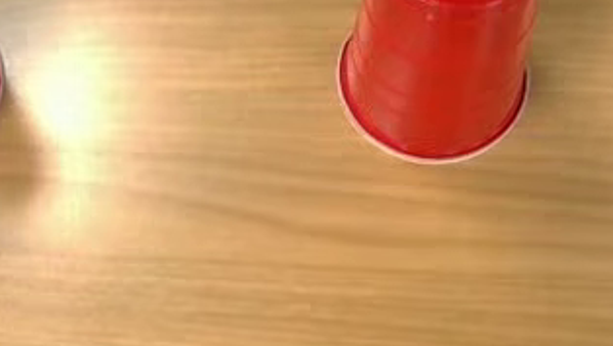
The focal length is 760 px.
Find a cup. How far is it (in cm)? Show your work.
Location: (434, 83)
Opposite edges: (362, 0), (534, 22)
Size in the image = √((534 − 362)² + (22 − 0)²) = 173 px
Physical size ≈ 7.1 cm
Depth = focal length × physical size ÷ size in the image = 760 × 7.1 ÷ 173 = 31.2 cm
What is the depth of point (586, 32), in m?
0.39
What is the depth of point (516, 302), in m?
0.36
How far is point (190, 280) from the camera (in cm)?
37.1
